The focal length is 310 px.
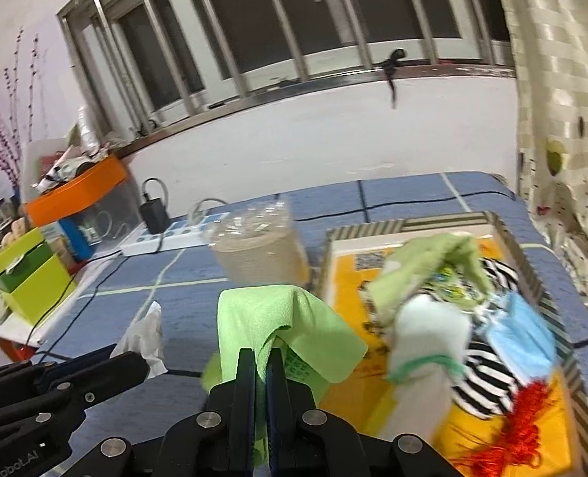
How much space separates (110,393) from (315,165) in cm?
62.8

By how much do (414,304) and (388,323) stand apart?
0.03m

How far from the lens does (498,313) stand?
7.06 inches

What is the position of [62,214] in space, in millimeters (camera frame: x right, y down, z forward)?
(-562, -80, 598)

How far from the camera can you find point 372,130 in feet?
2.01

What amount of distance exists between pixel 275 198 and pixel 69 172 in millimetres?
499

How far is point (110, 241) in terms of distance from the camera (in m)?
0.71

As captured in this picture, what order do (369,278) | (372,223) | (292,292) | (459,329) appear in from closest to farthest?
1. (292,292)
2. (459,329)
3. (369,278)
4. (372,223)

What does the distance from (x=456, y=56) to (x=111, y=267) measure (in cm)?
91.1

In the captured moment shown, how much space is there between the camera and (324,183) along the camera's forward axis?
27.37 inches

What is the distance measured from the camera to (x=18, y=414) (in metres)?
0.07

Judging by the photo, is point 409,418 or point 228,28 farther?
point 228,28

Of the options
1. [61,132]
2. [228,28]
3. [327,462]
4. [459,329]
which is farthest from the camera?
[61,132]

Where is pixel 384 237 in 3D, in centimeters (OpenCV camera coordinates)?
(11.6, -0.3, 38.3)

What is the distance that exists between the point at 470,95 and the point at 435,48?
12.0 cm

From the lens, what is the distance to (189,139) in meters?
0.70

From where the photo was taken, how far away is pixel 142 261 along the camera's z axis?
1.824 feet

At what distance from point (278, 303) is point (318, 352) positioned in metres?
0.03

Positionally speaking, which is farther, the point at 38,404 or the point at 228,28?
the point at 228,28

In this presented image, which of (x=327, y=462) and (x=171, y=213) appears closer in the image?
(x=327, y=462)

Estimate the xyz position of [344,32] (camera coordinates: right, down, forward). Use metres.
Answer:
(0.131, -0.485, 0.594)

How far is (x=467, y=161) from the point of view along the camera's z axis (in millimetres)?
591

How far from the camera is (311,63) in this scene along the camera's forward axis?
62.6cm
